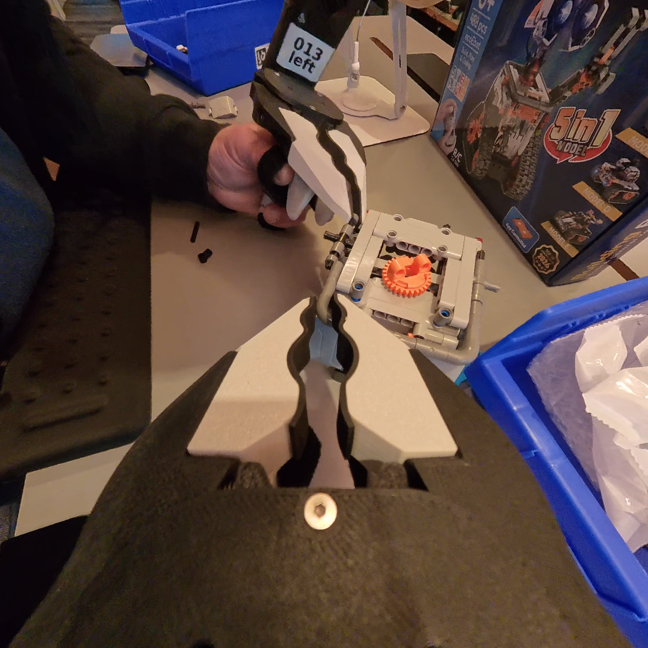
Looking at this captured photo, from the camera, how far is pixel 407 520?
48 mm

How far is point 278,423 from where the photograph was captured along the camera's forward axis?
6.9cm

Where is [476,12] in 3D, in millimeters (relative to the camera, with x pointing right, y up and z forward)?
(176, 361, 315)

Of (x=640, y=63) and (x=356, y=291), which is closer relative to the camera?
(x=356, y=291)

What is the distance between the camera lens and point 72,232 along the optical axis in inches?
11.02

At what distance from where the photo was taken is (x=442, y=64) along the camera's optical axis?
0.598 m

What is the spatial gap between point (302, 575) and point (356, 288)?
130 mm

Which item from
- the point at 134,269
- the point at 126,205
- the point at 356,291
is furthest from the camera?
the point at 126,205

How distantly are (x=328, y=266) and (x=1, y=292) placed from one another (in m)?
0.249

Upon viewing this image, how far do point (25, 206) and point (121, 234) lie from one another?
70 millimetres

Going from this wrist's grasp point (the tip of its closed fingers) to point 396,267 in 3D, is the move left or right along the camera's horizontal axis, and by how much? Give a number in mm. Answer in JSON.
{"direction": "right", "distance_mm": 41}

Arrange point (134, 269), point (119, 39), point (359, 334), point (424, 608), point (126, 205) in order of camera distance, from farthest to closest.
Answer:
1. point (119, 39)
2. point (126, 205)
3. point (134, 269)
4. point (359, 334)
5. point (424, 608)

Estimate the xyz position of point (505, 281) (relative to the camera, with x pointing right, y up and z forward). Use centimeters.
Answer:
(19.8, 4.6, 29.7)

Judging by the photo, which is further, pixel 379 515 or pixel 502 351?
pixel 502 351

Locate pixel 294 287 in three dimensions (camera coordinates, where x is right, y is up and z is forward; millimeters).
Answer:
(-31, 38, 283)

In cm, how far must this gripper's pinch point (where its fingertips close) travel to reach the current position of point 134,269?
22.5

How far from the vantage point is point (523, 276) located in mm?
302

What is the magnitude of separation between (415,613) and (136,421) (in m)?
0.225

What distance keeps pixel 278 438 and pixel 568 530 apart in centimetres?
20.2

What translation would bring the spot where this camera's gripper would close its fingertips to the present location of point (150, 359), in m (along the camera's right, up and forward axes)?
(-0.151, -0.046, 0.083)

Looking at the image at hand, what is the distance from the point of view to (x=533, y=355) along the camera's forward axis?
21.4cm

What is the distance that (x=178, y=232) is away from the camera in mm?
315

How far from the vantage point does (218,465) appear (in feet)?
0.198

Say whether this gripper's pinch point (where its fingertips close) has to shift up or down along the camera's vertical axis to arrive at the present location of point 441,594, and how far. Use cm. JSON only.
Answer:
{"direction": "down", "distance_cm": 5.5}

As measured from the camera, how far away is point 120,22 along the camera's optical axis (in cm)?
306.9

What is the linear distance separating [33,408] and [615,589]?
371 millimetres

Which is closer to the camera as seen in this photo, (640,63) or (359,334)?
(359,334)
